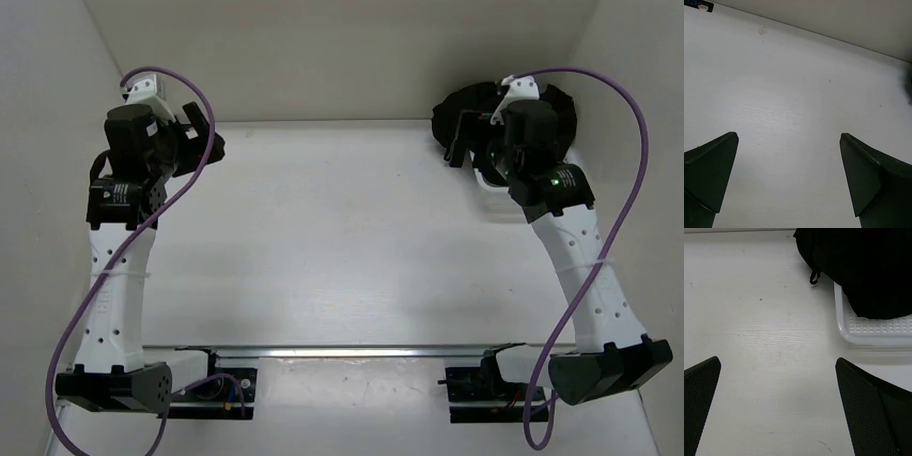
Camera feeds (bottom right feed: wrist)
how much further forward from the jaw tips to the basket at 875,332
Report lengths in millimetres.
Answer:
~230 millimetres
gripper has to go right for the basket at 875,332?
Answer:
yes
